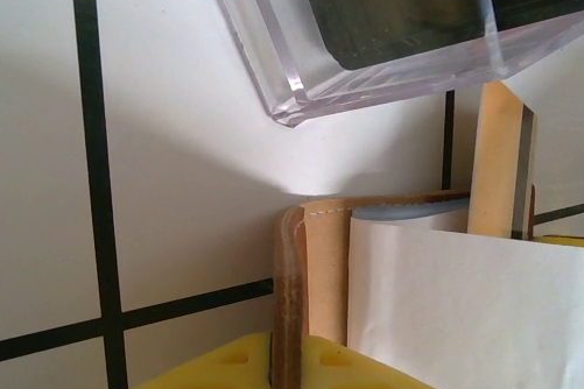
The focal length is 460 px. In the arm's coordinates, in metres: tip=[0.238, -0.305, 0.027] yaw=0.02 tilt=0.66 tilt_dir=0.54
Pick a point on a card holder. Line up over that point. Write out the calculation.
Card holder: pixel (316, 271)
Where the gripper would land: (241, 325)
Error right in the image: about 0.018 m
Error up in the image: about 0.012 m
Image right, in the arm's axes = (cos(yaw), sin(yaw)) = (cos(0.02), sin(0.02)) = (1.000, 0.020)
Image up, in the arm's axes = (-sin(yaw), cos(yaw)) = (-0.020, 1.000)
Move = error right * image right + error up * image up = 0.018 * (1.000, 0.020) + 0.012 * (-0.020, 1.000) = (0.018, 0.012) m
Goal = tip + move = (0.238, -0.305) + (0.018, 0.012) = (0.256, -0.293) m
Distance to move = sqrt(0.018^2 + 0.012^2) = 0.022 m
Lined up to begin with (within 0.02 m)? 0.022 >= 0.02, so no
